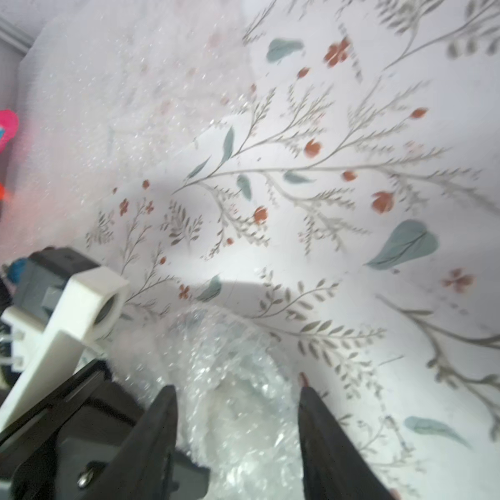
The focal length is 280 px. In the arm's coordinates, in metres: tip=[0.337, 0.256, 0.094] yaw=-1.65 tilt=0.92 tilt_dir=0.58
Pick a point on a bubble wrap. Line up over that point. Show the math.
Bubble wrap: at (133, 71)
Where the gripper would land: (328, 368)
Gap right in the image ~ -0.209 m
Gap up in the image ~ 0.285 m
Image right, in the arm's axes = (cos(yaw), sin(yaw)) = (cos(-1.65), sin(-1.65)) = (-0.079, -0.997)
Image up, in the arm's axes = (-sin(yaw), cos(yaw)) = (0.997, -0.079)
Move = gap right * image right + gap up * image up = -0.209 * (-0.079, -0.997) + 0.285 * (0.997, -0.079) = (0.301, 0.186) m
Target = tip + move = (0.337, 0.256) + (0.301, 0.186) = (0.638, 0.442) m
Distance to move = sqrt(0.301**2 + 0.186**2) = 0.354 m
Lined up already (within 0.02 m)? 0.354 >= 0.02, so no
